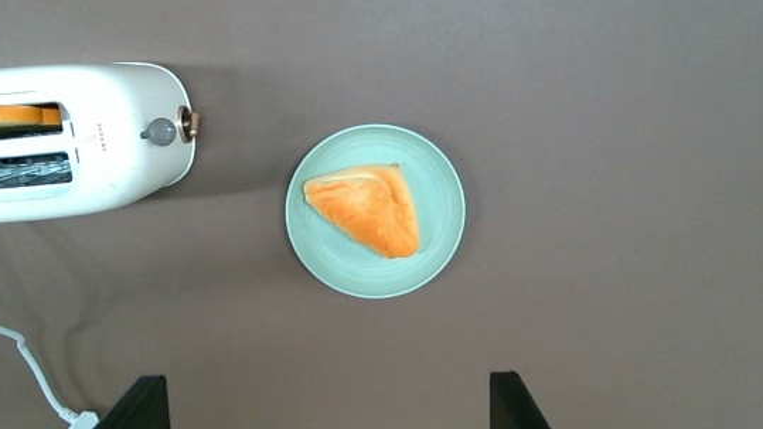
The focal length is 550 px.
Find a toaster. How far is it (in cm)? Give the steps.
Location: (118, 139)
Endpoints: (46, 65), (57, 218)
Apparent size = sqrt((57 - 46)^2 + (218 - 65)^2) = 153 px
Physical size ≈ 12.8 cm
Depth = focal length * physical size / apparent size = 550 * 12.8 / 153 = 46.0 cm
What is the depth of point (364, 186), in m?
0.585
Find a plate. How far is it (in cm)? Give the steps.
Location: (344, 265)
Endpoints: (286, 211), (465, 211)
Apparent size = 465 - 286 = 179 px
Physical size ≈ 20.0 cm
Depth = focal length * physical size / apparent size = 550 * 20.0 / 179 = 61.5 cm
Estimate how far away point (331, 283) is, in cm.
62.1
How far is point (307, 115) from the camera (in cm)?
60.9
